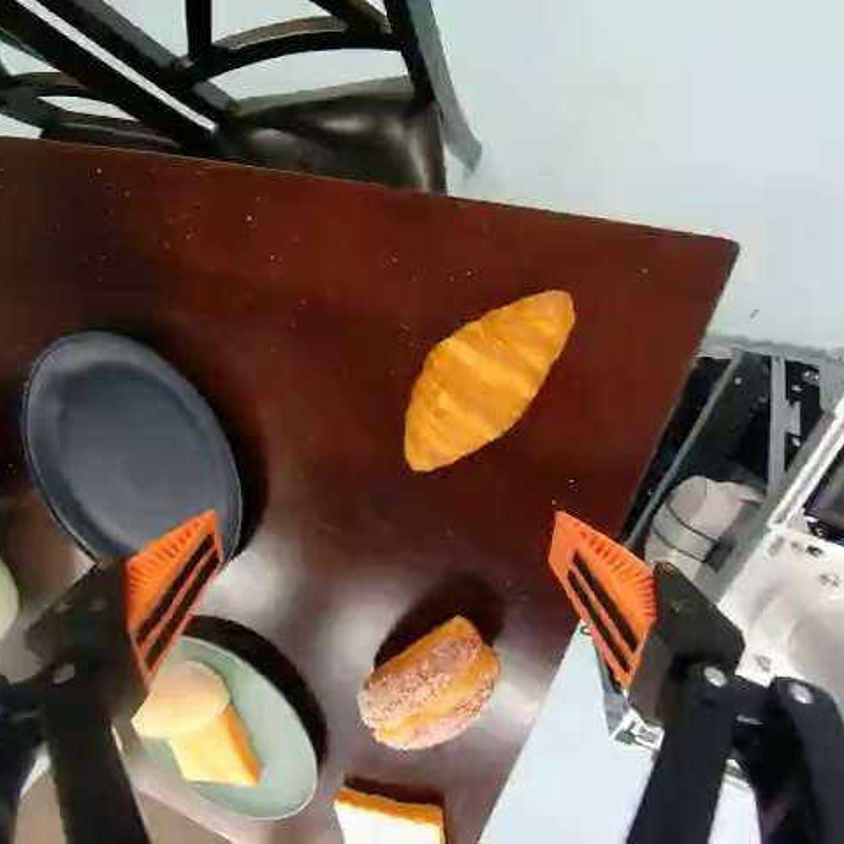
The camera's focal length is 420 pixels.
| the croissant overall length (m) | 0.121 |
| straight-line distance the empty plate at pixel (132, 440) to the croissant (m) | 0.331 |
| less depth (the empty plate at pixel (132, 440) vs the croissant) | croissant |
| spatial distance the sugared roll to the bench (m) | 0.317 |
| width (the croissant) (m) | 0.065 |
